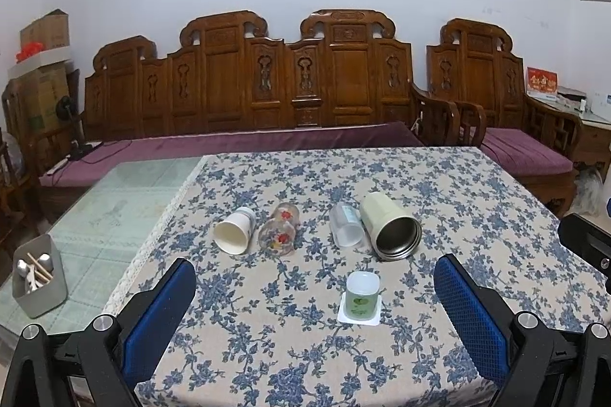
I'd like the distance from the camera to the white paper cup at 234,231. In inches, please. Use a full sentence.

The distance from the camera to the white paper cup at 234,231 is 20.5 inches.

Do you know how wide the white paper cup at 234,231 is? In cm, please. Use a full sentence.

To fit around the white paper cup at 234,231, the fingers should spread 6.4 centimeters.

